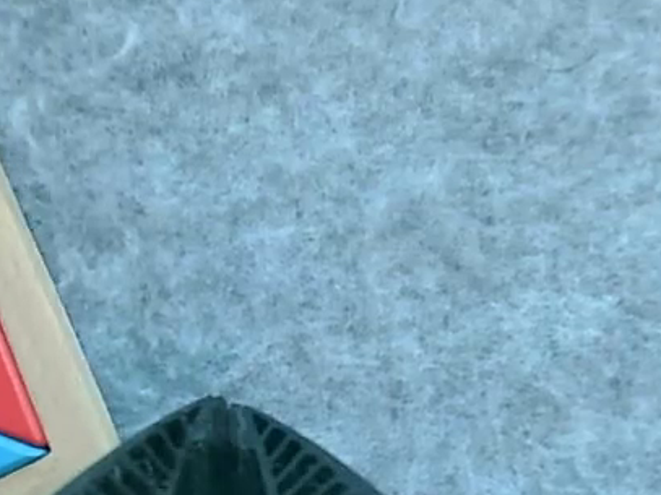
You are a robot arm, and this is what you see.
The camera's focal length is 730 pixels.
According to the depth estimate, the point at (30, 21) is 15.8 cm from the camera.
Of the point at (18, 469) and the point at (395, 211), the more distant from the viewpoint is the point at (395, 211).
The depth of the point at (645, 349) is 14.0 cm.
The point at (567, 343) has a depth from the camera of 14.0 cm.
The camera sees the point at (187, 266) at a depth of 14.3 cm.
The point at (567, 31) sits 15.7 cm from the camera.
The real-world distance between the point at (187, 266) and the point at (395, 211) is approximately 4.3 cm.
